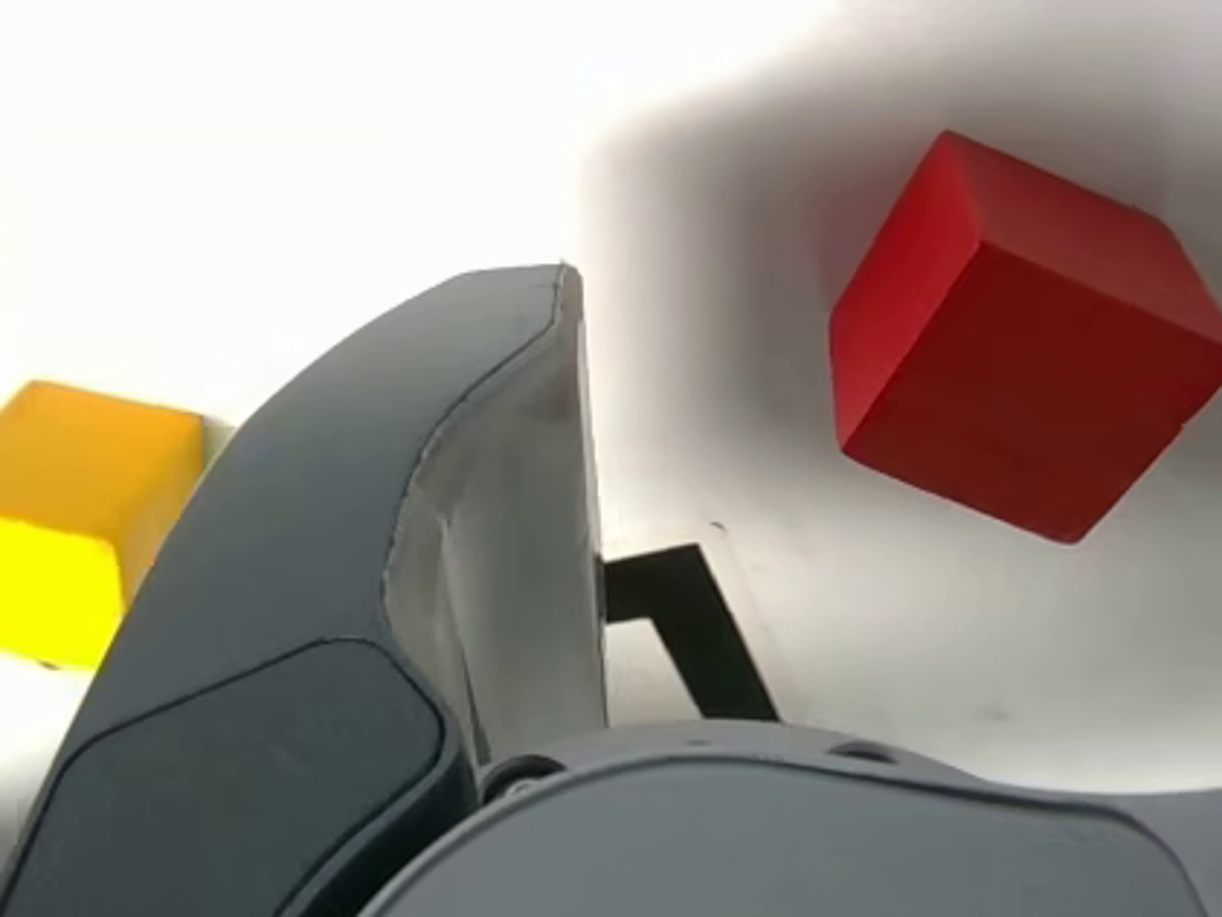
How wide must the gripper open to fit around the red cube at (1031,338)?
approx. 2.2 inches
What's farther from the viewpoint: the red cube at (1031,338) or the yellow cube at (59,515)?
the yellow cube
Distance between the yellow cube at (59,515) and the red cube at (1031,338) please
approx. 6.7 inches
